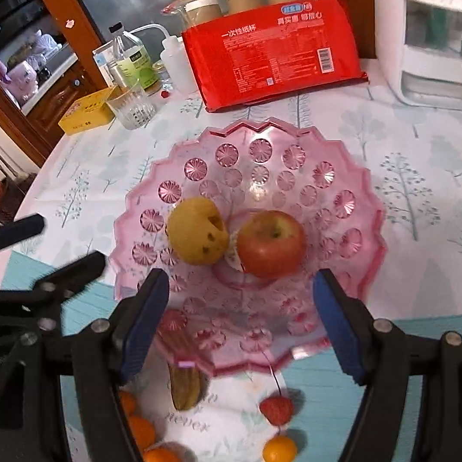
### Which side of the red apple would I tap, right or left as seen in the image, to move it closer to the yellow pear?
Right.

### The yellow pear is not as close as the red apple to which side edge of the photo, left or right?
Right.

